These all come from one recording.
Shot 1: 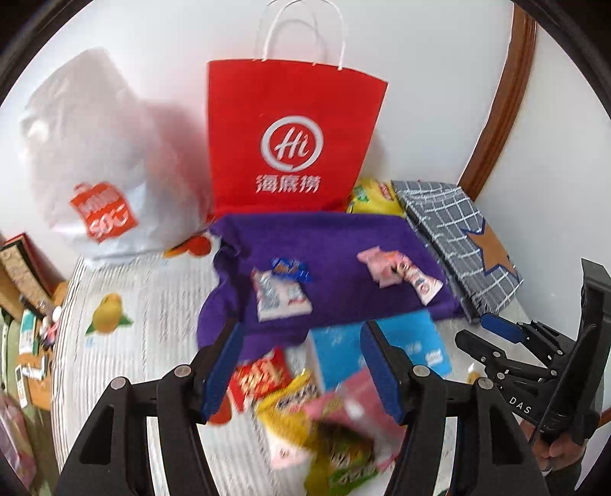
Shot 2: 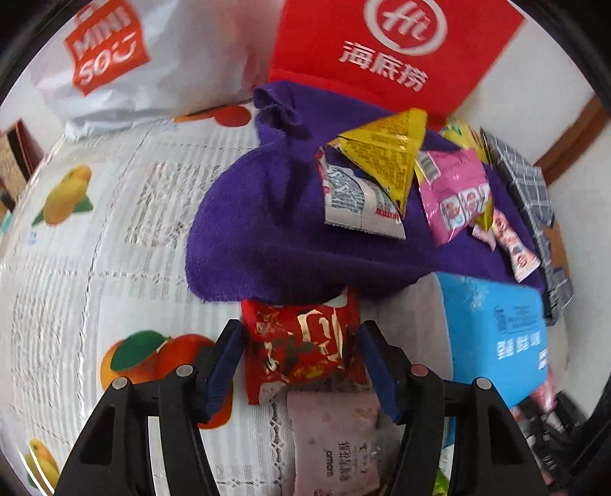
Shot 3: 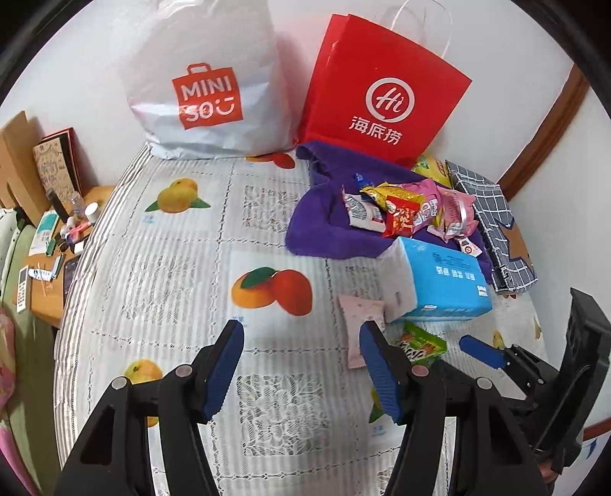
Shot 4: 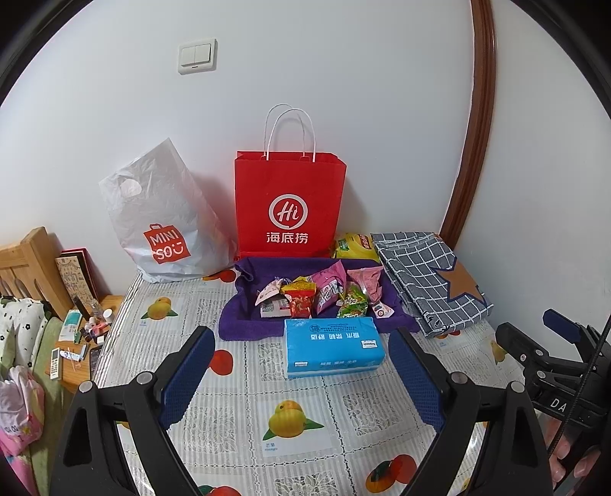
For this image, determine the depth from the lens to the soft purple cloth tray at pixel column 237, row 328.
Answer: 15 inches
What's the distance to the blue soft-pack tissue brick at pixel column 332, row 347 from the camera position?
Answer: 13 inches
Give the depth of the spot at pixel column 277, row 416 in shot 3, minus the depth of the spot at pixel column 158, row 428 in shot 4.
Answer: 5 inches
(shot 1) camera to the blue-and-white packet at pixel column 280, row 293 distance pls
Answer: 11 inches
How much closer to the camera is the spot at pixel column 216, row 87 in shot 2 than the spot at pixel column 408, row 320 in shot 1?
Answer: 3 inches
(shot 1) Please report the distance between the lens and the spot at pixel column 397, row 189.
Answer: 18 inches
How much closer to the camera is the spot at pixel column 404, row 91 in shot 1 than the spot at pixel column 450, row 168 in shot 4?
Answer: 10 inches
